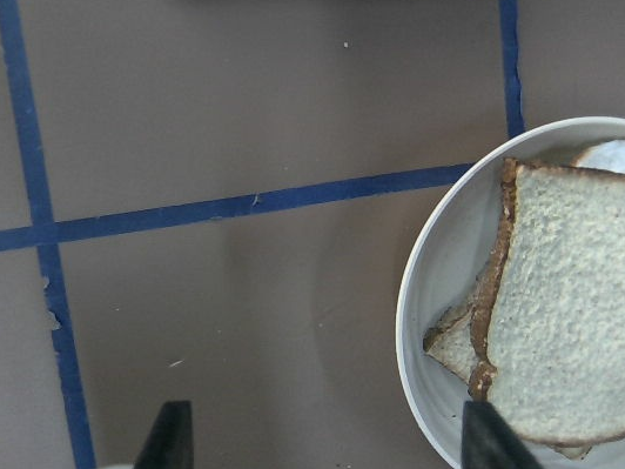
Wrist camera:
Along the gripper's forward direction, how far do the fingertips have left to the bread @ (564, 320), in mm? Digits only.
98
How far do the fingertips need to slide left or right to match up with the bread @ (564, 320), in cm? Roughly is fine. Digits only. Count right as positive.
12
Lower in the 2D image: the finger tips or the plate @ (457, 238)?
the finger tips
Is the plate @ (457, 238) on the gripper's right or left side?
right
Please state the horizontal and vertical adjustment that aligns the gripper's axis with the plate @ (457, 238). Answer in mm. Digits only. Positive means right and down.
78, -39
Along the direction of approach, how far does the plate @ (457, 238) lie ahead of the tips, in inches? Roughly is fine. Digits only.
5
